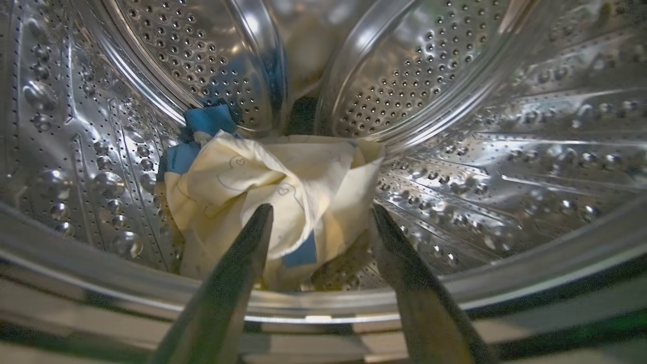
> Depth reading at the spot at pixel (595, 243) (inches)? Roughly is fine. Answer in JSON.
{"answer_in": 4}
